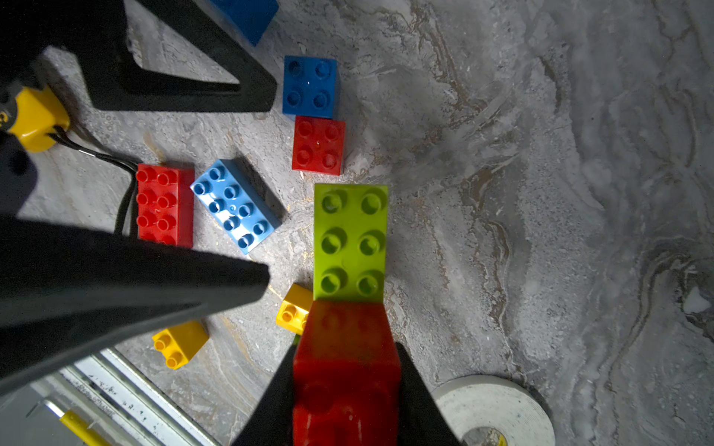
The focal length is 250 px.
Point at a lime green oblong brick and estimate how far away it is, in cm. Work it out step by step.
Position in the image: (349, 241)
Edges: (314, 242), (385, 244)
Size in the image = sqrt((385 - 314)^2 + (244 - 242)^2) = 71 px
True size: about 3.2 cm
Depth = focal length * true size / size in the image = 250 * 3.2 / 71 = 11.3 cm
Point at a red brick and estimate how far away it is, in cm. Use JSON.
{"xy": [345, 371], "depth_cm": 7.4}
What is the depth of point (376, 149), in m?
0.19
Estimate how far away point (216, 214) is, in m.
0.19
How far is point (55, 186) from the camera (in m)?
0.21
